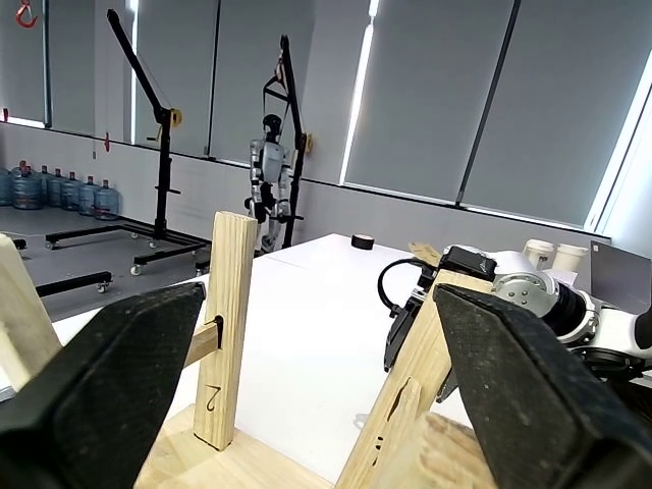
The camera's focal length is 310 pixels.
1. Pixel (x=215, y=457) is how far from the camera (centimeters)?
about 26.3 centimeters
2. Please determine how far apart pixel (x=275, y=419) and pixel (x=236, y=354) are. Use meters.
about 0.112 meters
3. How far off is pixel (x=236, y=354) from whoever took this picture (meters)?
about 0.257 meters
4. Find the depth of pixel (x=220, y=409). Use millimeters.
about 266 millimeters
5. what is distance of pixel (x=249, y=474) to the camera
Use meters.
about 0.256 meters
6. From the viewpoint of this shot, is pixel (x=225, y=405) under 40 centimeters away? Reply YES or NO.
YES
